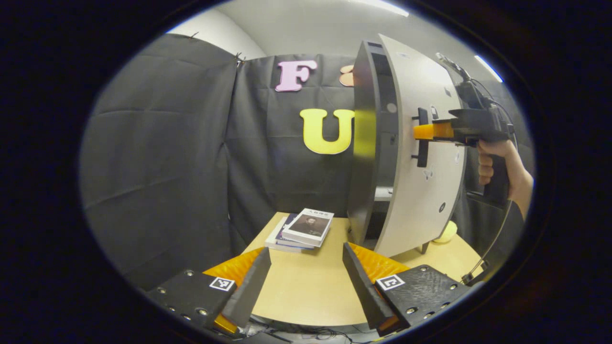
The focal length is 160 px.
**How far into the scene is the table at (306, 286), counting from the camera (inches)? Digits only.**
16.3

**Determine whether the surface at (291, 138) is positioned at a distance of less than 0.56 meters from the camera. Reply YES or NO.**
NO

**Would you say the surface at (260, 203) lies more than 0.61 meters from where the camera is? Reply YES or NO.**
YES

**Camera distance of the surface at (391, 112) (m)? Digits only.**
0.639

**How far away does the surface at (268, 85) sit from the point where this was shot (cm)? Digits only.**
91.4

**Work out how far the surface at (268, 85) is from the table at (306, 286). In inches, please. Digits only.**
52.2

